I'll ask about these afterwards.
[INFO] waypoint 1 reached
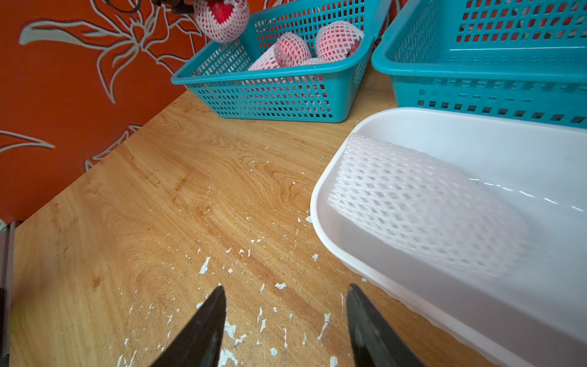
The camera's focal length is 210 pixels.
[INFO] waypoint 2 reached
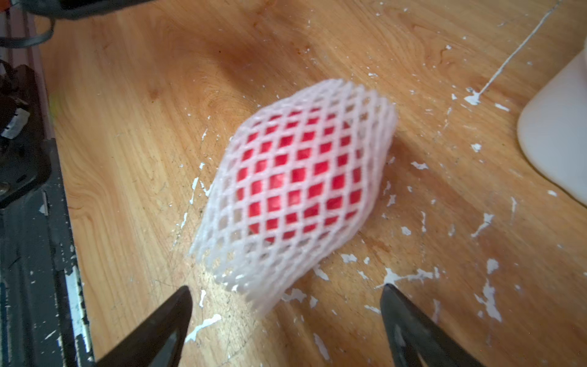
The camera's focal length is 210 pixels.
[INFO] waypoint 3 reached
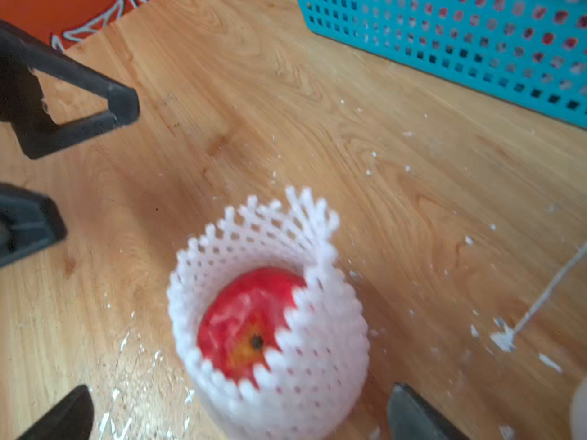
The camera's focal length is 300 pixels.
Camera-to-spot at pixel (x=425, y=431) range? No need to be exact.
8 cm.
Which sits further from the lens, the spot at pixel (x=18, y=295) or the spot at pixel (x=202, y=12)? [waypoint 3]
The spot at pixel (x=202, y=12).
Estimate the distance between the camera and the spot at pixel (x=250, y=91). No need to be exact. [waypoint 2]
21 cm.
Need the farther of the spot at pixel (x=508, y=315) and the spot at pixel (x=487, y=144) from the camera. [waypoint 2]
The spot at pixel (x=487, y=144).
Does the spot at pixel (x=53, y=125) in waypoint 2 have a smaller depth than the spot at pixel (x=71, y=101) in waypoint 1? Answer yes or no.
Yes.
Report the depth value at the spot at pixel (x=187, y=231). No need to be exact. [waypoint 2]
17 cm.
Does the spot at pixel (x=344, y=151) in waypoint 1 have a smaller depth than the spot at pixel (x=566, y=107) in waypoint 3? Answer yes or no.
Yes.
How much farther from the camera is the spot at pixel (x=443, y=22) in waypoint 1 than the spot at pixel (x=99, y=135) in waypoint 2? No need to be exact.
10 cm.
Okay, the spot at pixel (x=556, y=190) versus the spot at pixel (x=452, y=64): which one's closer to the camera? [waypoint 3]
The spot at pixel (x=556, y=190).
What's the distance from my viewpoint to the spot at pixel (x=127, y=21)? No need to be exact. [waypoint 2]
30 cm.
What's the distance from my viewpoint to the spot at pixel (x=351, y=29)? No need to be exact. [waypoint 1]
35 cm.
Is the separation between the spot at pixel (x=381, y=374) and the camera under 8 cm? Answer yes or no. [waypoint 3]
No.
